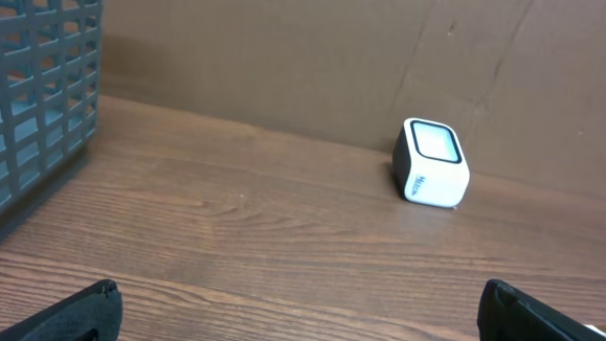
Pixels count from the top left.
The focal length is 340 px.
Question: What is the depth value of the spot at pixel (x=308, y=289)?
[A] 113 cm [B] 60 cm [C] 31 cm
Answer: C

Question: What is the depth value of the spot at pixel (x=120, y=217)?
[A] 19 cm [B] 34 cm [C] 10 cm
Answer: B

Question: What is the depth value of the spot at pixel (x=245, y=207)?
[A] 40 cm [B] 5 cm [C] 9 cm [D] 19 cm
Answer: A

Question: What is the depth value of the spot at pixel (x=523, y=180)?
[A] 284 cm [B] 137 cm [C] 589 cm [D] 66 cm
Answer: D

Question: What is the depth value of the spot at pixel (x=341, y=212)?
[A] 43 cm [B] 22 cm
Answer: A

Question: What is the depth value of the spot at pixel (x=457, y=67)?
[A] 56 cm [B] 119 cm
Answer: A

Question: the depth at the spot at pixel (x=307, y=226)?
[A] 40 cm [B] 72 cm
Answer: A

